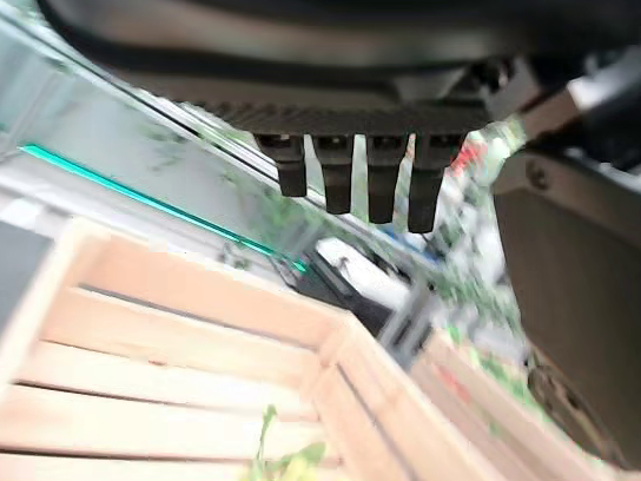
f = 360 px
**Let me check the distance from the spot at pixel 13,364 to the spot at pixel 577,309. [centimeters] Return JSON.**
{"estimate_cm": 26.8}

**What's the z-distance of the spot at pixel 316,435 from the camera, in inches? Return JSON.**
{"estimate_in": 16.5}

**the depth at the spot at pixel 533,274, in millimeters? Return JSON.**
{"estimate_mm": 74}

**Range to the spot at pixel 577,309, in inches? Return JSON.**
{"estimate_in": 2.6}

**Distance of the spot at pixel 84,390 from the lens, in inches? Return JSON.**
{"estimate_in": 13.2}

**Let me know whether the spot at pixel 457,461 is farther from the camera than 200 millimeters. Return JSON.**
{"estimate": true}

